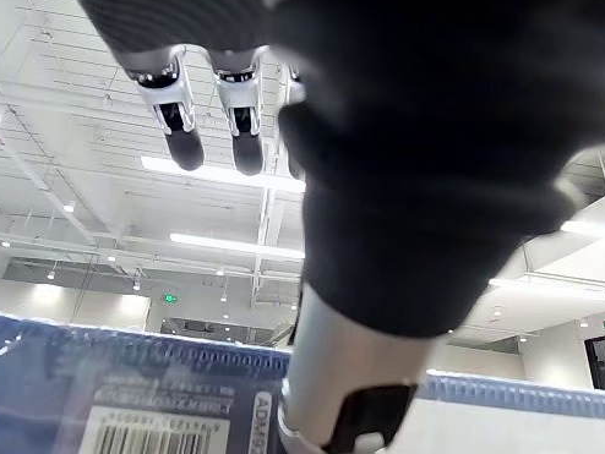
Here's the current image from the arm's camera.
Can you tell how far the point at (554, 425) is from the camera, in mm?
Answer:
It's roughly 150 mm from the lens.
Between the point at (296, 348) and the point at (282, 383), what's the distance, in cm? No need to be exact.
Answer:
Estimated: 2 cm.
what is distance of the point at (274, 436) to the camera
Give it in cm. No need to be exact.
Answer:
Estimated at 7 cm.
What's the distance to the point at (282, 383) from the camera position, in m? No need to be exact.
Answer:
Depth: 0.08 m.
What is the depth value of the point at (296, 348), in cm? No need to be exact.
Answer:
The camera is 7 cm from the point at (296, 348).
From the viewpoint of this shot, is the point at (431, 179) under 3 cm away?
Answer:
No
